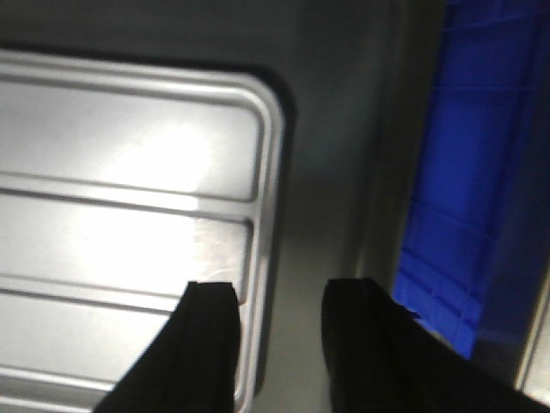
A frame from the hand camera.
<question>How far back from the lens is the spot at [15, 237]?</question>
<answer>Close to 17.4cm.</answer>
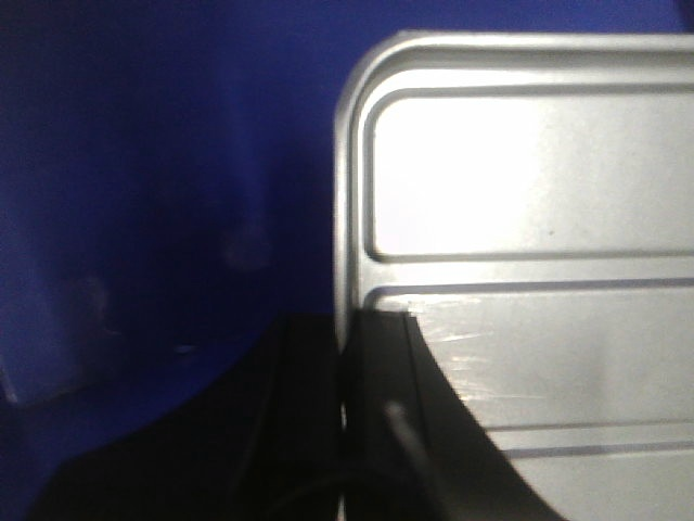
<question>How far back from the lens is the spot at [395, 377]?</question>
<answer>Close to 8.9cm.</answer>
